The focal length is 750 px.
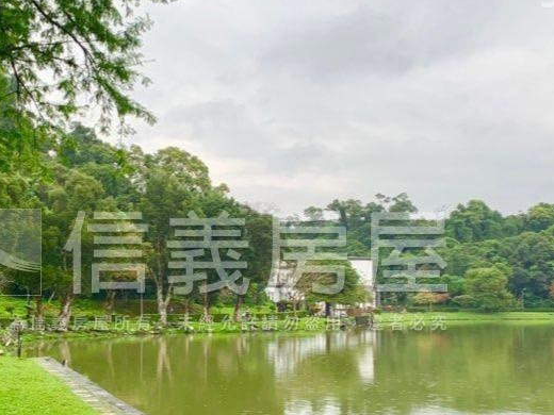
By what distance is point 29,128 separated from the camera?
6.16m

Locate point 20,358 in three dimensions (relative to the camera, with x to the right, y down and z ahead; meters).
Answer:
(-7.40, 4.34, 20.67)

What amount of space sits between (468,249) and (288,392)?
170ft

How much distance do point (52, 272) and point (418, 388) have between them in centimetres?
1912

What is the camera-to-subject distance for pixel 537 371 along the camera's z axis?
823 inches

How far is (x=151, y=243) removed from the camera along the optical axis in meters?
38.6

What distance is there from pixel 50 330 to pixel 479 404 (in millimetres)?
22121

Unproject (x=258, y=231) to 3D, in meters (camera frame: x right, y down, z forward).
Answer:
(-1.07, 1.37, 41.90)

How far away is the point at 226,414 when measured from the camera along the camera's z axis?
13.2m

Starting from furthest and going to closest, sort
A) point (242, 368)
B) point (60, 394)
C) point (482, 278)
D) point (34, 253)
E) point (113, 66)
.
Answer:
point (482, 278) → point (34, 253) → point (242, 368) → point (60, 394) → point (113, 66)

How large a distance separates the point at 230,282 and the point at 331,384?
2428 cm

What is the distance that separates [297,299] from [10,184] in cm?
2682

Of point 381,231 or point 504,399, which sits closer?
point 504,399

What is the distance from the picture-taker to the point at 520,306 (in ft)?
197

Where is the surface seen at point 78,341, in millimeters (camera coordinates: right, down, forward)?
(-8350, 5618, 30437)

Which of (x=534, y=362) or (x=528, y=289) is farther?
(x=528, y=289)

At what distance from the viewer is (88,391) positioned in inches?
587

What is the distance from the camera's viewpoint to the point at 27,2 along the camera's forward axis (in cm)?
533

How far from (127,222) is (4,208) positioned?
10550mm

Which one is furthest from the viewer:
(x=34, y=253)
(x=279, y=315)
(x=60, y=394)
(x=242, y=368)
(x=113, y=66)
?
(x=279, y=315)

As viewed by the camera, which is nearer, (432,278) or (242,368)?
(242,368)

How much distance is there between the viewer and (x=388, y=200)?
270 feet

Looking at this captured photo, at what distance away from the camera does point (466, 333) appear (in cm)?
4008
